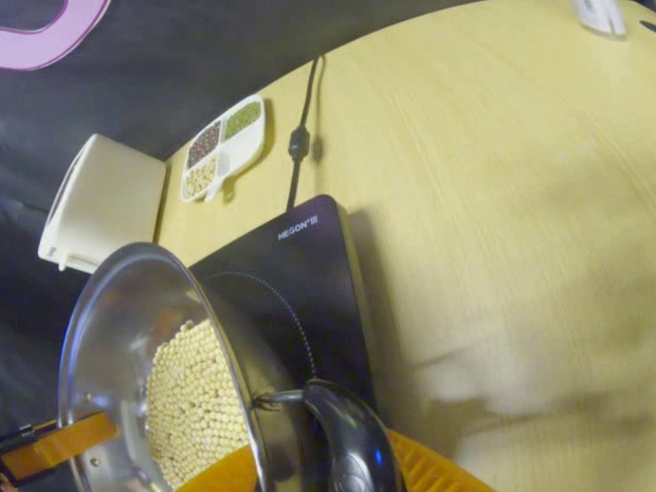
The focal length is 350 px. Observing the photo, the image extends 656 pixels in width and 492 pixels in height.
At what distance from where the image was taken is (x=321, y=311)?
19.6 centimetres

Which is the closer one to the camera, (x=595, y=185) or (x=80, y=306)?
(x=595, y=185)

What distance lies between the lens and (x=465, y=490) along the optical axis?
71mm

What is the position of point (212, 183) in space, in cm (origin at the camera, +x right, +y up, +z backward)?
(-14.2, 9.2, -39.9)

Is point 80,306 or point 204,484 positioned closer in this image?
point 204,484

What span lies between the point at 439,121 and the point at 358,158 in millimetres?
85

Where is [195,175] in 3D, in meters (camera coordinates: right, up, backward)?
(-0.182, 0.117, -0.437)

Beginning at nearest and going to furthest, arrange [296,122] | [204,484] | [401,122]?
[204,484]
[401,122]
[296,122]

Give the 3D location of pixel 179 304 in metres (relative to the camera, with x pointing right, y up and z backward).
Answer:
(-0.109, -0.045, -0.226)

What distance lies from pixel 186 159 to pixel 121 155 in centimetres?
11.8

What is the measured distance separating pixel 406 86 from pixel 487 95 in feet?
0.293

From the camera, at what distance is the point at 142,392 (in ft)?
0.779

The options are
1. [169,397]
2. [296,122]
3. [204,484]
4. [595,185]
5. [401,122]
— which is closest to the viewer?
[204,484]

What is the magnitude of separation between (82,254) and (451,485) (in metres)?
0.498

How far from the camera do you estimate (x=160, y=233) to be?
1.564ft

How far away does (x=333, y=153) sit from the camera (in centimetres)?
32.5

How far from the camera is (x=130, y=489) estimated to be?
0.178m

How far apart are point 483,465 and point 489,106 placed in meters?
0.308

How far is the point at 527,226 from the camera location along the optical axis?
19.6cm

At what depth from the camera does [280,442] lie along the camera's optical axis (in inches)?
3.71

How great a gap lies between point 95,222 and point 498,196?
18.53 inches

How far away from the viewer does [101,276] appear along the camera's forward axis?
224mm

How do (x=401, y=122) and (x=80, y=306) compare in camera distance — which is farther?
(x=401, y=122)
